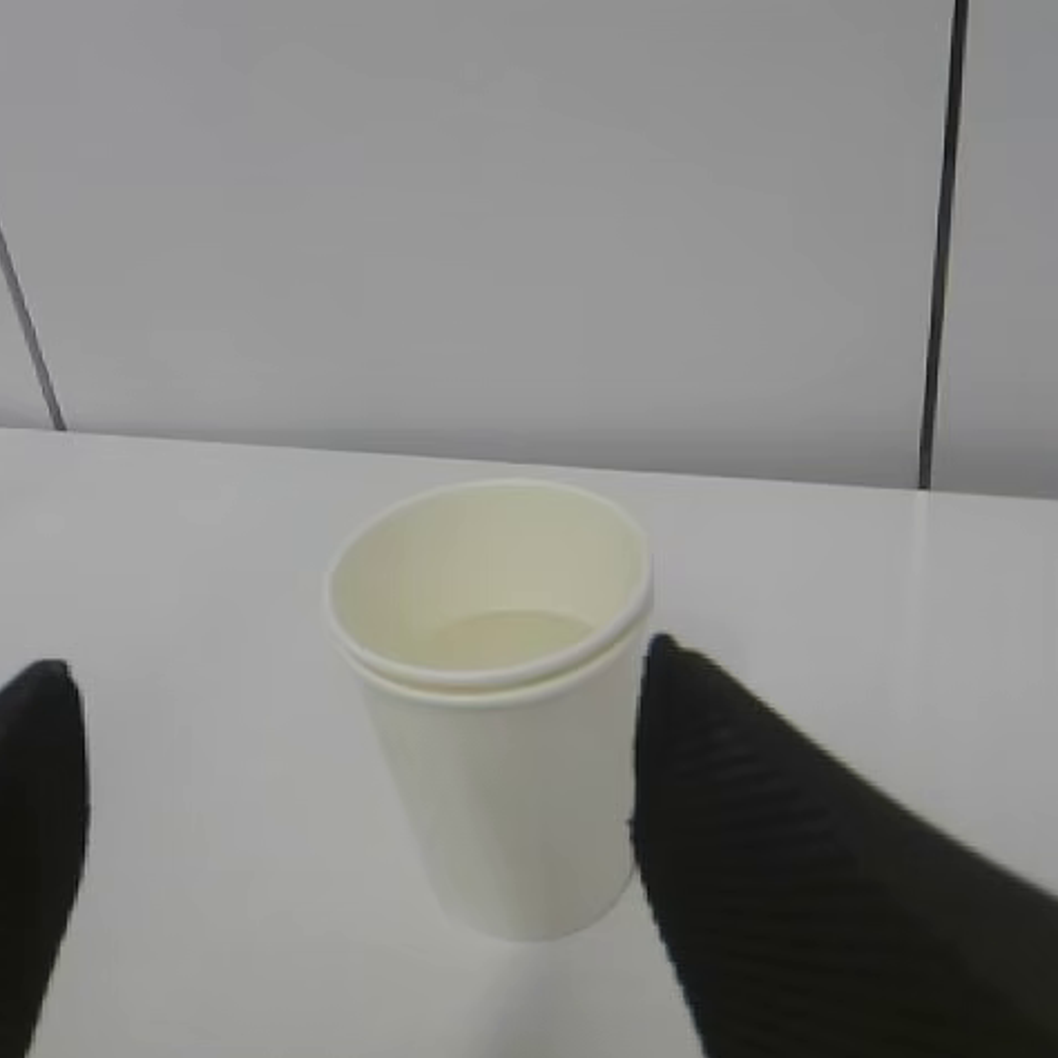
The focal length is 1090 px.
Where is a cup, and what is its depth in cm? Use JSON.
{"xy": [489, 603], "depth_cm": 28.1}
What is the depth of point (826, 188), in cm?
37.5
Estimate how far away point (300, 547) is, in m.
0.434
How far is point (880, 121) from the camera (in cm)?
35.8
